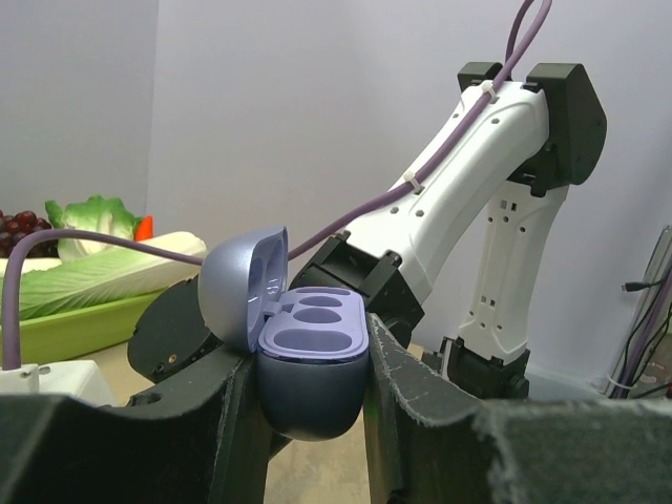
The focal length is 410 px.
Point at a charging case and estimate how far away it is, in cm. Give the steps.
Location: (307, 333)
Opposite edges: (236, 237), (354, 421)
Span in pixels = √((354 - 236)² + (421 - 237)²) = 219 px
Physical span ≈ 5.5 cm
Depth = focal length × physical span / span in pixels = 410 × 5.5 / 219 = 10.3 cm
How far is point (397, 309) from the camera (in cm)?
26.0
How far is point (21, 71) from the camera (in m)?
0.626
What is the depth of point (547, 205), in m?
0.369
